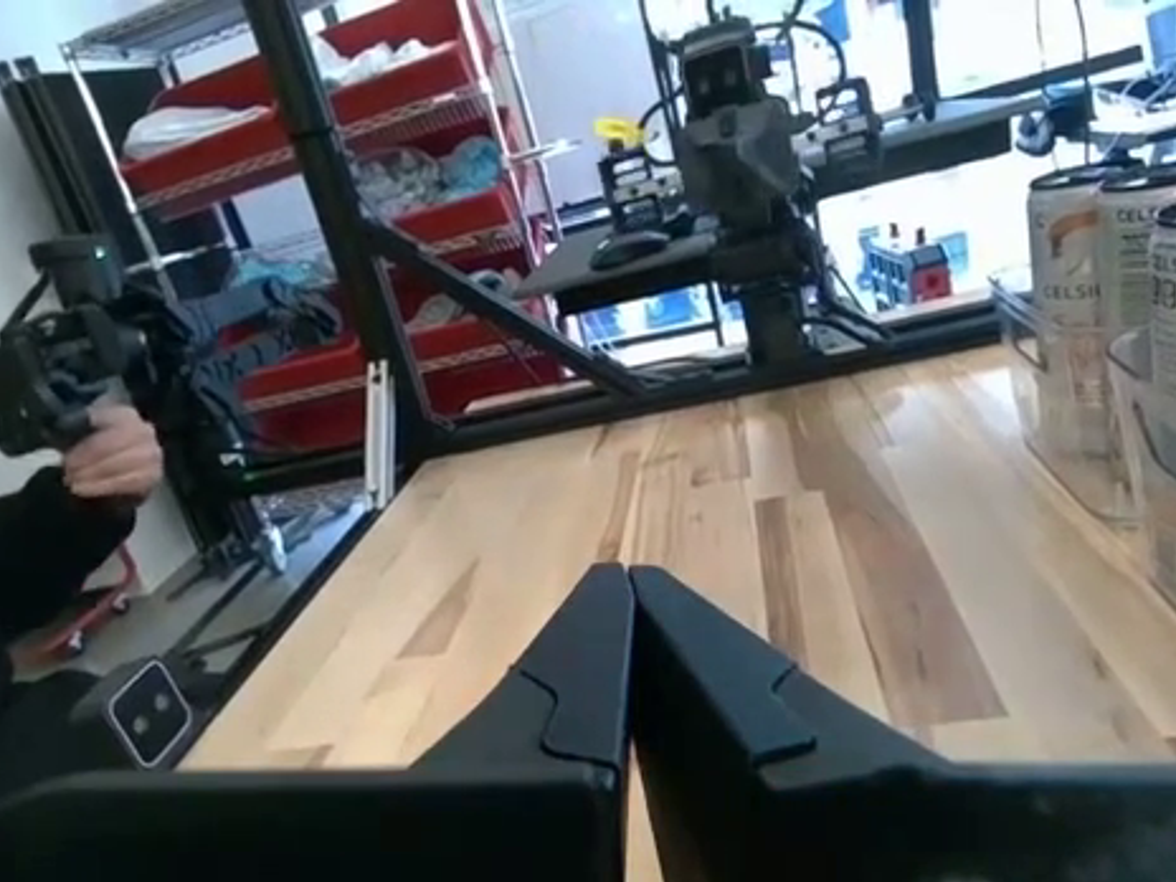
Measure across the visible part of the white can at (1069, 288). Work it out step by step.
Physical size: about 15.4 cm
Endpoints: (1058, 450), (1078, 167)
Size in pixels = sqrt((1078 - 1058)^2 + (450 - 167)^2) = 284 px
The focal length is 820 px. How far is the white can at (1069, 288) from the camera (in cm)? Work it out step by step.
Depth = focal length * physical size / size in pixels = 820 * 15.4 / 284 = 44.5 cm
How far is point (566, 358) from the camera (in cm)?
75.0
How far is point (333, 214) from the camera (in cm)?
74.3
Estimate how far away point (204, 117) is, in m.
2.243
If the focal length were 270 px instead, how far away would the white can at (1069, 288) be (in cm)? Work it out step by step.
Depth = focal length * physical size / size in pixels = 270 * 15.4 / 284 = 14.6 cm
